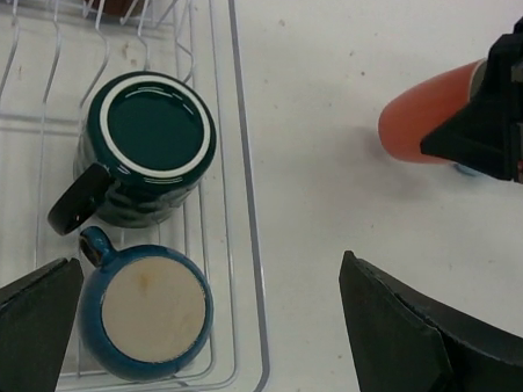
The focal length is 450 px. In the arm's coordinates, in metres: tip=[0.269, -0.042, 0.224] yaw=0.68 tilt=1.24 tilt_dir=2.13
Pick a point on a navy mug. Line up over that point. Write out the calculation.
Navy mug: pixel (145, 311)
Going straight down, the gripper lands at: (139, 333)
Offset right in the image ≈ 0.002 m
Offset up in the image ≈ 0.012 m
Image right, in the arm's axes = (cos(yaw), sin(yaw)) = (cos(0.68), sin(0.68)) = (0.778, 0.629)
Image up, in the arm's axes = (-sin(yaw), cos(yaw)) = (-0.629, 0.778)
Move = offset right × image right + offset up × image up = 0.002 × (0.778, 0.629) + 0.012 × (-0.629, 0.778) = (-0.006, 0.011) m
New position = tip + move = (0.269, -0.042) + (-0.006, 0.011) = (0.263, -0.031) m
Length of the move = √((-0.006)² + 0.011²) = 0.013 m
Lined up already (within 0.02 m)? 0.013 < 0.02, so yes
